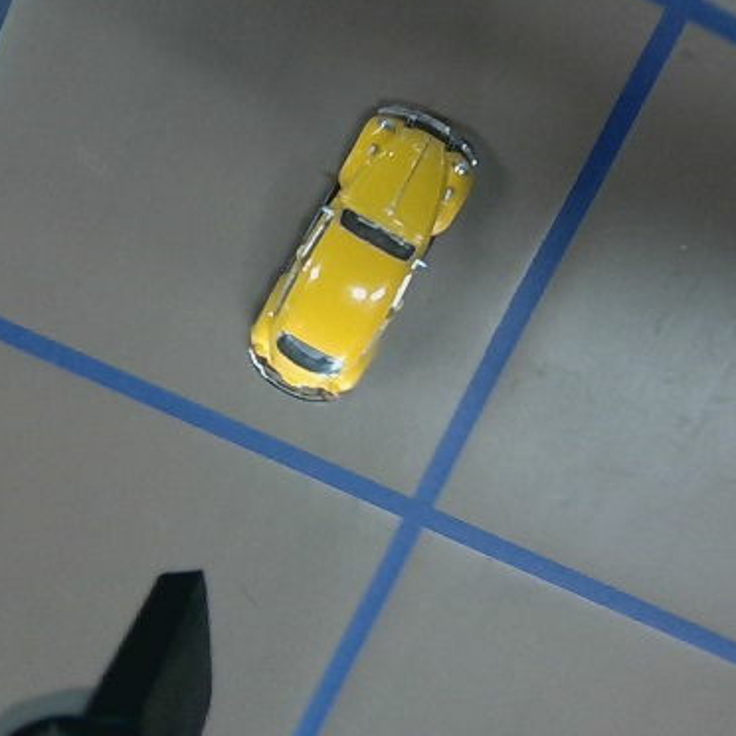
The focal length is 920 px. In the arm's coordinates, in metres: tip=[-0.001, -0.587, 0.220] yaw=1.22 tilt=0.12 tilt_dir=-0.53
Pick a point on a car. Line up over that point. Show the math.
Car: at (406, 177)
Spot straight below the gripper: (449, 283)
Offset right in the picture ≈ -0.018 m
Offset up in the picture ≈ 0.049 m
Picture right, in the arm's axes = (cos(yaw), sin(yaw)) = (cos(1.22), sin(1.22)) = (0.344, 0.939)
Picture up, in the arm's axes = (-sin(yaw), cos(yaw)) = (-0.939, 0.344)
Move = offset right * picture right + offset up * picture up = -0.018 * (0.344, 0.939) + 0.049 * (-0.939, 0.344) = (-0.052, 0.000) m
Goal = tip + move = (-0.001, -0.587) + (-0.052, 0.000) = (-0.053, -0.587) m
Distance to move = sqrt((-0.052)^2 + 0.000^2) = 0.052 m
Lined up before moving (within 0.02 m)? 0.052 >= 0.02, so no
